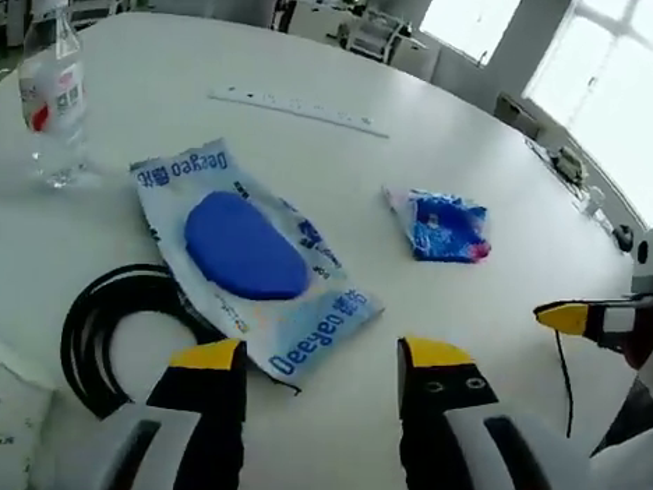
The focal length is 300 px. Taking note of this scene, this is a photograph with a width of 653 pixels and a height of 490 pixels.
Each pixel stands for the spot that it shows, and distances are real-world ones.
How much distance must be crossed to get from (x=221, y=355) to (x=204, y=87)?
0.409 meters

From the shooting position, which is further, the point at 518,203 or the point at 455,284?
the point at 518,203

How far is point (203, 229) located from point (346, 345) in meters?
0.132

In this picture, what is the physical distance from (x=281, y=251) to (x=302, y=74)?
461 mm

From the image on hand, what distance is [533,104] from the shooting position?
191.7cm

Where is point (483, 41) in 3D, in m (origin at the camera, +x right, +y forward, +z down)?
(1.788, 2.358, -2.206)

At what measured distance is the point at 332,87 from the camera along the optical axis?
0.527 metres

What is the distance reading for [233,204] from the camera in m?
0.229

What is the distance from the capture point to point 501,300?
0.299 metres

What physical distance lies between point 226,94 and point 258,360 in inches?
14.62

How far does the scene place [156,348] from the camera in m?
0.152

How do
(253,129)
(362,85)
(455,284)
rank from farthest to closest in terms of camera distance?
1. (362,85)
2. (253,129)
3. (455,284)

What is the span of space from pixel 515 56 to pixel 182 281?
322.3cm

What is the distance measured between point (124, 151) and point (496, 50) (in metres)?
3.363

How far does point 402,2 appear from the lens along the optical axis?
3566 millimetres

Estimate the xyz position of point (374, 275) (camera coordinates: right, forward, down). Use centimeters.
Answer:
(4.2, 25.7, 2.7)

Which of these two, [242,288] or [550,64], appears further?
[550,64]

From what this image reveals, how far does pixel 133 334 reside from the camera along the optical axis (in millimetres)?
150

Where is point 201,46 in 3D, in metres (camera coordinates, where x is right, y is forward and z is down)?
(-0.265, 0.475, -0.408)

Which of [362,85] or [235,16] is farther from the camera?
[235,16]

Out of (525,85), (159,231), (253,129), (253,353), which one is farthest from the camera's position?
(525,85)

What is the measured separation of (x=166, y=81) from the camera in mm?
344

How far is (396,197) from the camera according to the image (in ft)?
1.121
